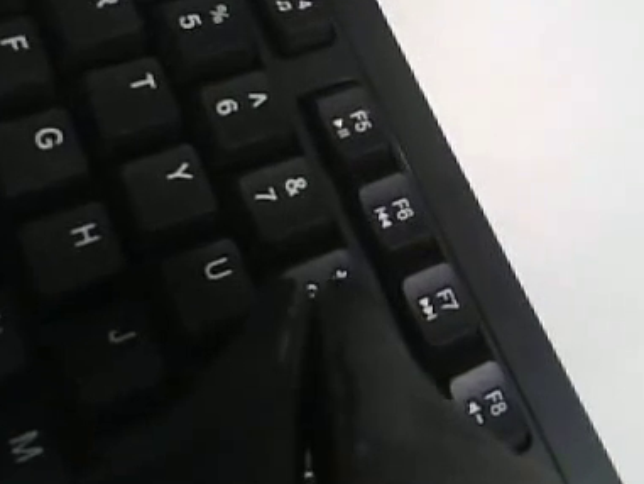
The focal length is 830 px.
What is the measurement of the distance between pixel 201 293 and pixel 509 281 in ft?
0.194

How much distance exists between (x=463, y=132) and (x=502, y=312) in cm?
4.8

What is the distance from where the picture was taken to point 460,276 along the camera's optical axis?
15.9 centimetres

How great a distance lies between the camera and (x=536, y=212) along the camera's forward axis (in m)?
0.189

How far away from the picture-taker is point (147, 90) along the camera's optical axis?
0.496 ft

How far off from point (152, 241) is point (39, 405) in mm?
32

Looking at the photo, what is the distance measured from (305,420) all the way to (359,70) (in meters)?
0.087

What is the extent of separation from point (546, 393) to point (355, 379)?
0.081 metres

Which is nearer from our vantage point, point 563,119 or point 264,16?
point 264,16

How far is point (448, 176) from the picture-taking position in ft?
0.540

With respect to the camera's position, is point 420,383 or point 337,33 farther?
point 337,33

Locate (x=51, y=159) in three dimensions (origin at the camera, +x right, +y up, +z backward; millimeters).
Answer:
(-47, 14, -144)

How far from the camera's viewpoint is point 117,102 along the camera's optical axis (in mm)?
149

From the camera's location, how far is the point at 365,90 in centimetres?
16.2

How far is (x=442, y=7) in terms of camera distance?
7.74 inches

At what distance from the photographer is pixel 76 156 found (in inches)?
5.71

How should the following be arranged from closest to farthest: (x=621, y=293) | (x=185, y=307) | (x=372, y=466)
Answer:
1. (x=372, y=466)
2. (x=185, y=307)
3. (x=621, y=293)

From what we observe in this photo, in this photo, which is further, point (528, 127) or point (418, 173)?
point (528, 127)

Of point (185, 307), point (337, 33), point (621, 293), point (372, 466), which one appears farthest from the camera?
point (621, 293)

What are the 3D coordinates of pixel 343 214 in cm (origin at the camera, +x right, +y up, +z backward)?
(0.4, 0.5, -15.6)

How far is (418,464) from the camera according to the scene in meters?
0.070

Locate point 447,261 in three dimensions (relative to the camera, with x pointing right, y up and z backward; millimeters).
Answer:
(23, -4, -159)

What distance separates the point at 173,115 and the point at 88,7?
0.026 m
